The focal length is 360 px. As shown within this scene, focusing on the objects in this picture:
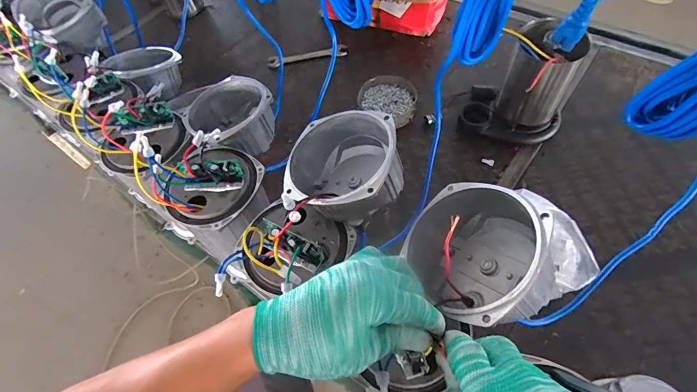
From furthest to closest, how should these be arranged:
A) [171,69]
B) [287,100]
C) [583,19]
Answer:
[287,100], [171,69], [583,19]

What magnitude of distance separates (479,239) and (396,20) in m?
0.805

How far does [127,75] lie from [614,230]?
3.043 ft

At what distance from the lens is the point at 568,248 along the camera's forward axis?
0.584m

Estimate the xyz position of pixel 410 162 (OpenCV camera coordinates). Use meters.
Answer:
(0.135, -0.072, 0.777)

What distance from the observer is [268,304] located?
0.289 meters

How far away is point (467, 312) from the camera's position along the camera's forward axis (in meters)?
0.304

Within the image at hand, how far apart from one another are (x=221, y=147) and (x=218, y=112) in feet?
0.379

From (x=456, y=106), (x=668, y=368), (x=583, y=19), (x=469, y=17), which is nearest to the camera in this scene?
(x=583, y=19)

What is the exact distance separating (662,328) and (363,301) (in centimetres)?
58.4

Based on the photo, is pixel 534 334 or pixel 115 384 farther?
pixel 534 334

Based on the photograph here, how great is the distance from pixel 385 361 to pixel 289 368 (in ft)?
0.272

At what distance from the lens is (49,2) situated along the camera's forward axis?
2.319 feet

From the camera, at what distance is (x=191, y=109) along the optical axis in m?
0.581

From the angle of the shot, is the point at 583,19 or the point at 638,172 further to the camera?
the point at 638,172

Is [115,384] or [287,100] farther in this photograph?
[287,100]

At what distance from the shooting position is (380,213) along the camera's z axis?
727 mm

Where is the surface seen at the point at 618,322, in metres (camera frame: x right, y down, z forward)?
(0.436, 0.204, 0.578)

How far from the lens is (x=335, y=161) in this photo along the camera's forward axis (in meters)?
0.498

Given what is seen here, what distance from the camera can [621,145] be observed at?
0.759 meters

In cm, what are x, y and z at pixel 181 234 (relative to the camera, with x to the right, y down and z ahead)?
(-33.6, 7.8, 72.4)

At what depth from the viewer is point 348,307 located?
260mm

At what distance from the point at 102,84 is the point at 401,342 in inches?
25.24
